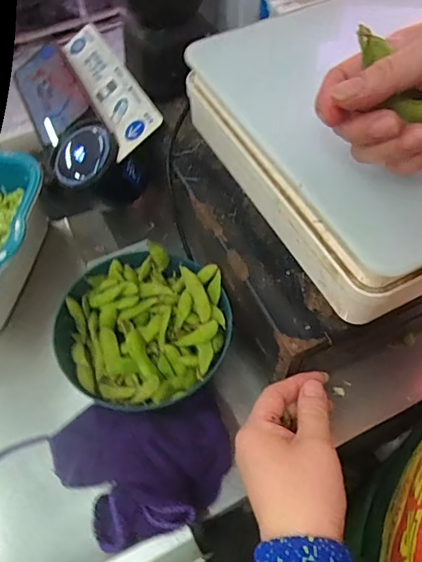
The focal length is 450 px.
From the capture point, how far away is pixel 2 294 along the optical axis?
48.6 centimetres

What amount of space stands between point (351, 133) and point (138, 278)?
25.0 centimetres

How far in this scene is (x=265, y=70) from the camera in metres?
0.41

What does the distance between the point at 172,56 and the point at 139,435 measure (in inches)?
14.49

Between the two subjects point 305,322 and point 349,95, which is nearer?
point 349,95

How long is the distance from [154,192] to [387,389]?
34.4 cm

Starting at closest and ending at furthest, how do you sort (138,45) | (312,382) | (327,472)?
1. (327,472)
2. (312,382)
3. (138,45)

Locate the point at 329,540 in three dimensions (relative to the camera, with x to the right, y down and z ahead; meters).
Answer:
(0.063, 0.139, 0.241)

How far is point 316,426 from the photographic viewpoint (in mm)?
286

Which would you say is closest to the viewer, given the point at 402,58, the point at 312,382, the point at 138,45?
the point at 402,58

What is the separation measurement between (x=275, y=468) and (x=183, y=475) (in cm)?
10.7

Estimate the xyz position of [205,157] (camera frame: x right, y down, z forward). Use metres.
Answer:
(-0.006, -0.121, 0.433)

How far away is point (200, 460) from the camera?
0.35 meters

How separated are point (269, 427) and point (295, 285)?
0.12 m

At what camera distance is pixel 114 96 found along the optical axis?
1.615 feet

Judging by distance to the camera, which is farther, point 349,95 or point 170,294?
point 170,294

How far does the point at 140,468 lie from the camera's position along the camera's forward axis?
1.097ft

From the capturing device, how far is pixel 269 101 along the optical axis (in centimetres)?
42.2

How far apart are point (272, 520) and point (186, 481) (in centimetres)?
10.7

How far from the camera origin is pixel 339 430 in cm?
42.8

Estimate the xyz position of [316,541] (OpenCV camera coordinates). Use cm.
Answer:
(5.6, 13.8, 23.8)

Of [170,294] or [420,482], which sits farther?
[170,294]

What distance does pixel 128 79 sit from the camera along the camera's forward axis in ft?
1.61
